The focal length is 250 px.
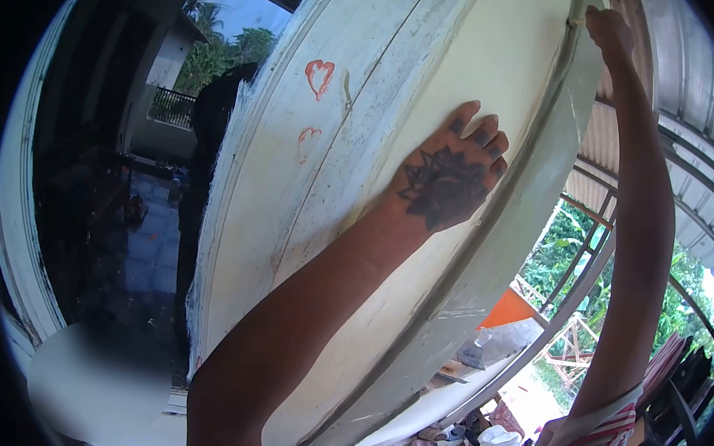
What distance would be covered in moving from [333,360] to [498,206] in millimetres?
351

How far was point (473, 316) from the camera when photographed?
1.585 feet

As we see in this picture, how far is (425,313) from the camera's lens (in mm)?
381

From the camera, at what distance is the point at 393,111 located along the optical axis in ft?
0.674

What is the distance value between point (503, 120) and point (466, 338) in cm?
51.4

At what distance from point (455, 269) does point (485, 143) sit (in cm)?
21.3

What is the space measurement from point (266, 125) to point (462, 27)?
0.673 ft

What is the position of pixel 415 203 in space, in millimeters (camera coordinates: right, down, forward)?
(49, -17, 209)

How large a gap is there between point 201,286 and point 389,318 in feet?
0.873

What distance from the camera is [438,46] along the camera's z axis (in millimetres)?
184

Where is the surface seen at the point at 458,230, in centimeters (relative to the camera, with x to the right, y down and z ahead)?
(14.1, 1.1, 32.8)

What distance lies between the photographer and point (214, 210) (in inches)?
7.61

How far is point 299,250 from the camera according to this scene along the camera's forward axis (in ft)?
0.783

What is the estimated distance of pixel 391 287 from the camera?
1.064 ft

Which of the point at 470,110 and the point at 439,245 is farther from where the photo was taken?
the point at 439,245

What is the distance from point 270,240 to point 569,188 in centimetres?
391.9

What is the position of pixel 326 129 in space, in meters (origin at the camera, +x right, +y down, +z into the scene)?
(-0.026, -0.076, 0.192)

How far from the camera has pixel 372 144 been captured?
0.704 feet

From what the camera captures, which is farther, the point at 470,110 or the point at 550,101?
the point at 550,101

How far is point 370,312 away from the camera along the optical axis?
1.095ft
